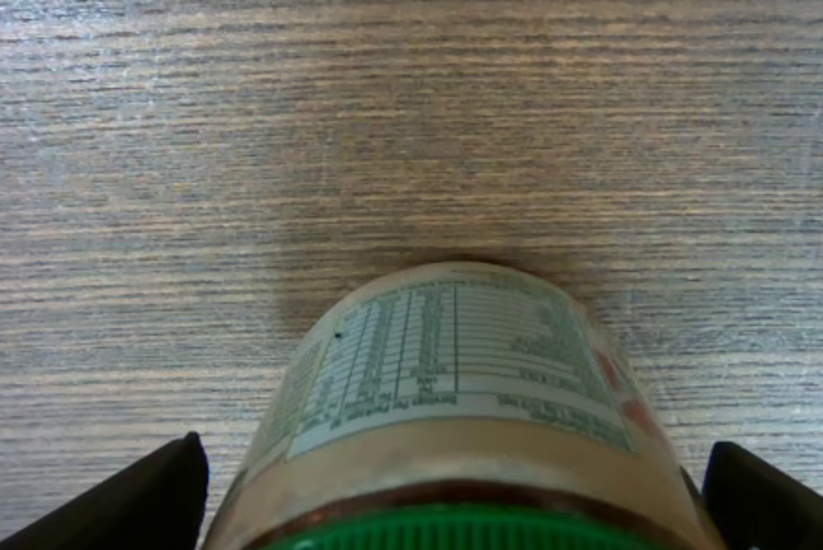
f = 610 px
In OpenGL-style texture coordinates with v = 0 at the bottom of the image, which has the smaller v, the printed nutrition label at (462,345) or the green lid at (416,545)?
the green lid
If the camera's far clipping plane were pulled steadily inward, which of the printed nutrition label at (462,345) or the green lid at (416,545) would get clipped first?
the printed nutrition label
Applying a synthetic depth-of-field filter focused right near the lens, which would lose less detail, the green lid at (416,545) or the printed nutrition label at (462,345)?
the green lid
